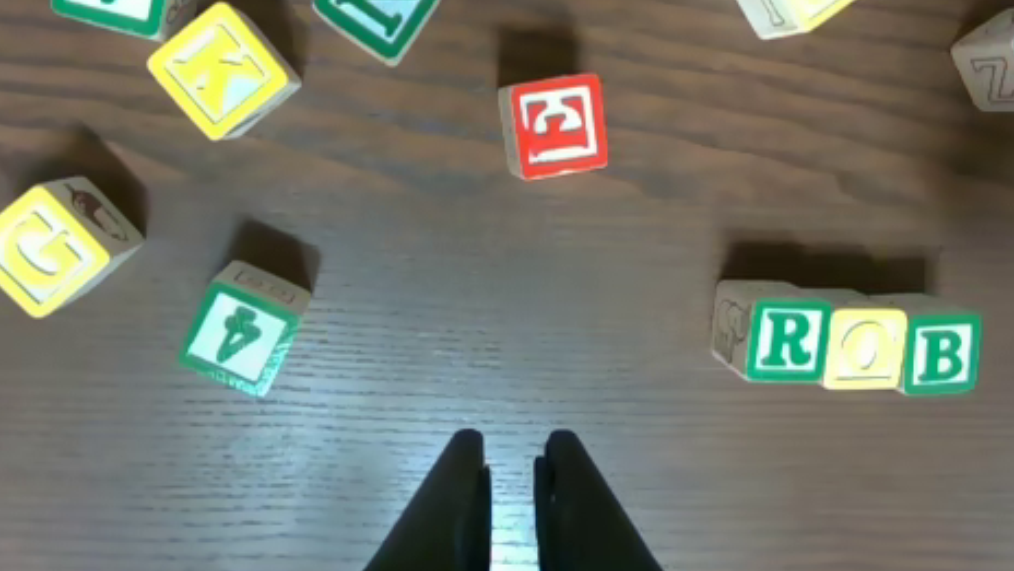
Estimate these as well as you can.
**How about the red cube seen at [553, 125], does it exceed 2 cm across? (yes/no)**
Yes

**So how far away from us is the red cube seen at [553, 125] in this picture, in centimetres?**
Its depth is about 22.7 cm.

